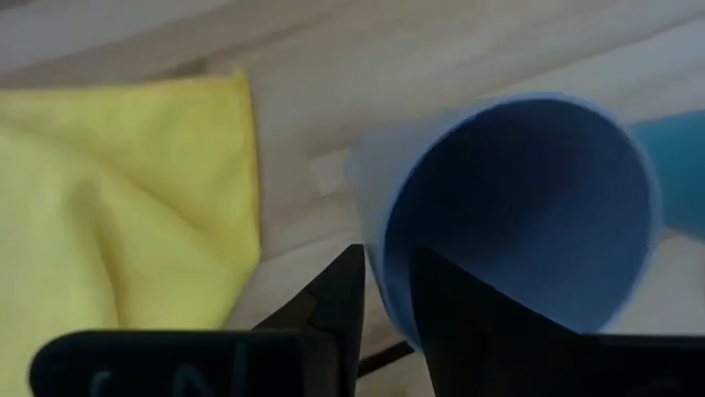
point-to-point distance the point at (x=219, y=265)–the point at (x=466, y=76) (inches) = 7.0
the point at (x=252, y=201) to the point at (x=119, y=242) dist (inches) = 2.8
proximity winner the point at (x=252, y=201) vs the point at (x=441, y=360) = point at (x=441, y=360)
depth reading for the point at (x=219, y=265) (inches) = 7.7
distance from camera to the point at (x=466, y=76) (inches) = 8.3
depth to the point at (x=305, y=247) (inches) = 8.6
